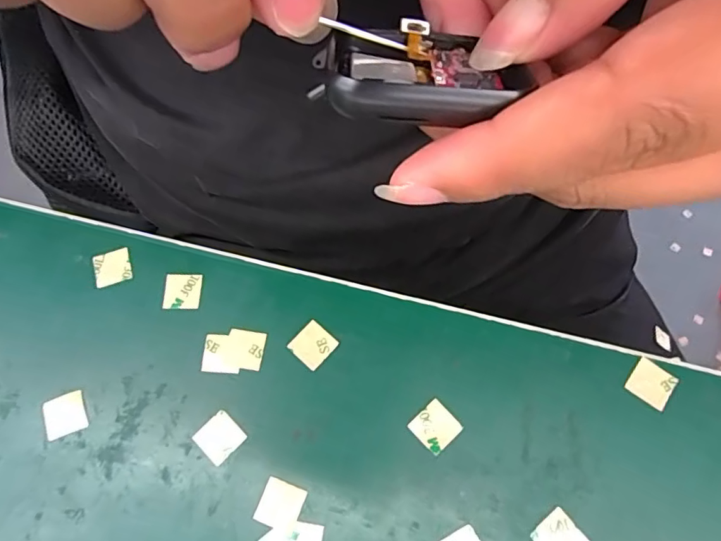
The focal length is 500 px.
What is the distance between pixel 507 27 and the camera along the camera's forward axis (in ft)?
0.362

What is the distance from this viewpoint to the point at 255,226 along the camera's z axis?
24.0 cm

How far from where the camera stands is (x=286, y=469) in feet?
0.618

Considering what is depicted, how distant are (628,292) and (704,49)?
1.135 ft

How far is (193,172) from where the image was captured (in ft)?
0.733

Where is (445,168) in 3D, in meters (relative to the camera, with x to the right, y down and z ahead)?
(0.017, -0.020, 0.100)

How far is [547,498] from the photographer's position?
185 millimetres

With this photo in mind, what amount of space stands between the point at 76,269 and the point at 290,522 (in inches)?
5.51

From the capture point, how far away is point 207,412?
196 millimetres

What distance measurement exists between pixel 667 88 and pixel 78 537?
22.1cm

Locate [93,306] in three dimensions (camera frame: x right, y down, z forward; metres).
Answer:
(-0.114, 0.015, 0.212)

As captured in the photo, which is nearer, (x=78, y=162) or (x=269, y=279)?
(x=269, y=279)

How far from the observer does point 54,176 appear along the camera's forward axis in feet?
0.954

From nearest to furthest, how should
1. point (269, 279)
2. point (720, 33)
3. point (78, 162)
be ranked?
1. point (720, 33)
2. point (269, 279)
3. point (78, 162)

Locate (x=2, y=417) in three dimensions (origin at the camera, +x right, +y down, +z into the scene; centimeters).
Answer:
(-14.2, 5.8, 19.5)

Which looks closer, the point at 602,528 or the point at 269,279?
the point at 602,528

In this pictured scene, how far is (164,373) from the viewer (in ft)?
0.662

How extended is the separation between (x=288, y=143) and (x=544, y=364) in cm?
13.5

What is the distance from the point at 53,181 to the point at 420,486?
0.867ft

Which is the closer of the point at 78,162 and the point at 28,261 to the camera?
the point at 28,261

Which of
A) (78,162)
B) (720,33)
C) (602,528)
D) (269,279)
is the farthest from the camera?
(78,162)

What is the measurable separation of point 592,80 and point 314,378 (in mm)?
148

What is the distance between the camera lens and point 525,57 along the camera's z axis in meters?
0.108
